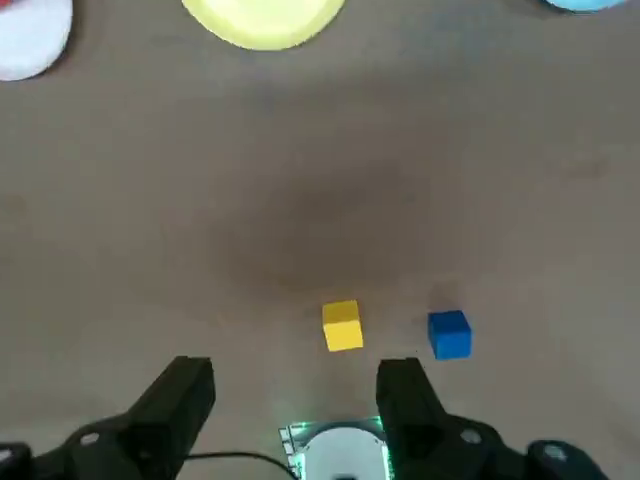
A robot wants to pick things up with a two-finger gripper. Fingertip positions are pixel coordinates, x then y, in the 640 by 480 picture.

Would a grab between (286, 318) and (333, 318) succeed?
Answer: No

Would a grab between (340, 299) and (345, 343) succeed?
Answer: Yes

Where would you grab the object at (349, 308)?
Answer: [[318, 326], [366, 318]]

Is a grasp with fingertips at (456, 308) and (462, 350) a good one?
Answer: Yes

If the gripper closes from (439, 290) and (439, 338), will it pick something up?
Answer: No

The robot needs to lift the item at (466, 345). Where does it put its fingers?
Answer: [[420, 335], [475, 329]]

